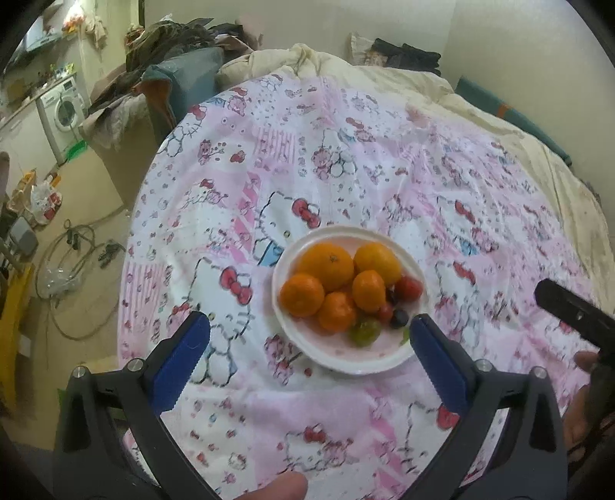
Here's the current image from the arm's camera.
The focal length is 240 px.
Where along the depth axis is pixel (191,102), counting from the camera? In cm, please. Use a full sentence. Pixel (191,102) has a depth from the camera of 36 cm.
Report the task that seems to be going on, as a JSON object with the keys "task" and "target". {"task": "reaching toward a plate, possibly to pick up fruit", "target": "fruit on a plate"}
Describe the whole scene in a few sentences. A light-coloured plate holding orange, red, green and dark round fruit sits on a pink and white cartoon-print cloth. Dark gripper fingers with blue inner pads reach in from the bottom and right. Behind it is a cluttered room with a washing machine, cables on the floor and piles of fabric.
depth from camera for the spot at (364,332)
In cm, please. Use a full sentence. The camera depth at the spot at (364,332) is 24 cm.
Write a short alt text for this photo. A gripper's open jaws point at a plate of mixed fruit on a cartoon-print cloth.
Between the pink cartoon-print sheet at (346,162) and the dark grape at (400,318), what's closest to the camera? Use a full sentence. For the pink cartoon-print sheet at (346,162) versus the dark grape at (400,318), closer to the camera is the dark grape.
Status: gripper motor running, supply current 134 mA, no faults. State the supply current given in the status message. The supply current is 134 mA.
